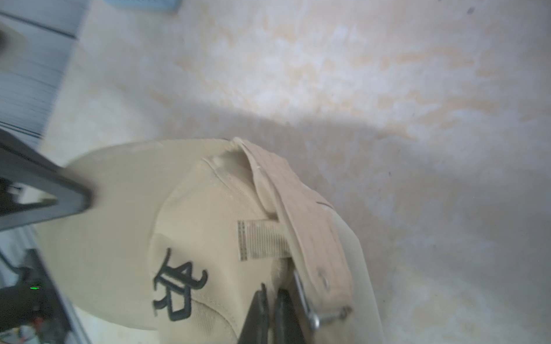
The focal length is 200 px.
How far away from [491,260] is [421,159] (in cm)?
6.9

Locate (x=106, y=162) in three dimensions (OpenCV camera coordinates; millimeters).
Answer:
(-122, -6, 139)

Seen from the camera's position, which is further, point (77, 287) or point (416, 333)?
point (77, 287)

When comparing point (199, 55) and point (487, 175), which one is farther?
point (199, 55)

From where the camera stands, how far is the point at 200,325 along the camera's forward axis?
0.120 m

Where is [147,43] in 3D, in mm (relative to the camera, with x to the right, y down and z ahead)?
(-192, -177, 297)

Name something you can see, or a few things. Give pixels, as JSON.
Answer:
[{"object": "metal strap buckle", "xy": [316, 320]}]

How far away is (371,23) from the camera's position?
0.559ft

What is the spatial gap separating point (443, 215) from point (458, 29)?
12.2 centimetres

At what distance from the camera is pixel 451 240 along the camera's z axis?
129 mm

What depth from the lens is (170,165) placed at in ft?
0.472

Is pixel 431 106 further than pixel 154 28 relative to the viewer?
No

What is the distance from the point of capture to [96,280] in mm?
150

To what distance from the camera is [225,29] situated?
237 millimetres

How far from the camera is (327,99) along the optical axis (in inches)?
6.90

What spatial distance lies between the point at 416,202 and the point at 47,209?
0.254 m

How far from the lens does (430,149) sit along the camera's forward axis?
0.141m

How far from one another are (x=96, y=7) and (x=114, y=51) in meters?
0.133
